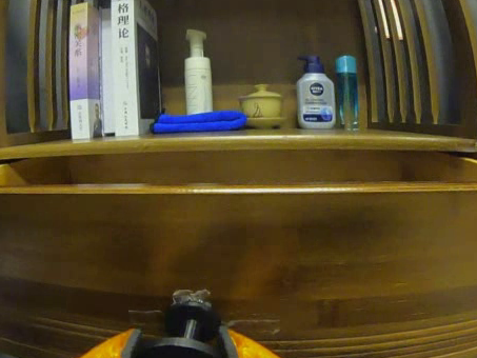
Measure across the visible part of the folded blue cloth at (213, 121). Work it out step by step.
Physical size ~ 13.6 cm
Edge pixels: (153, 125), (247, 119)
Size in the image = sqrt((247 - 153)**2 + (125 - 119)**2) = 94 px
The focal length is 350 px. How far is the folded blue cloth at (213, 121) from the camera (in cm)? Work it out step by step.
Depth = focal length * physical size / size in the image = 350 * 13.6 / 94 = 50.6 cm
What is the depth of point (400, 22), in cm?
36.0
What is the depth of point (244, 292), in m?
0.153
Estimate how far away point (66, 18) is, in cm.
47.5
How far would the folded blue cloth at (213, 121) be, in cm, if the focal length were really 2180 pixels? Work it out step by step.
Depth = focal length * physical size / size in the image = 2180 * 13.6 / 94 = 315.4 cm
